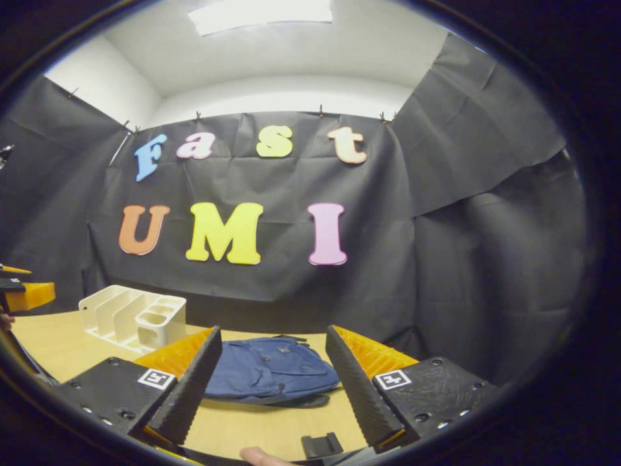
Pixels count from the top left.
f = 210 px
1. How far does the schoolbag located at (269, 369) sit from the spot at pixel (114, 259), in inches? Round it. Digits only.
41
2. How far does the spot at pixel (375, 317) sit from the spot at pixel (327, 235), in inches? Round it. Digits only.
18
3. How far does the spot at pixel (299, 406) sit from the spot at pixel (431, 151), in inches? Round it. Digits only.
44
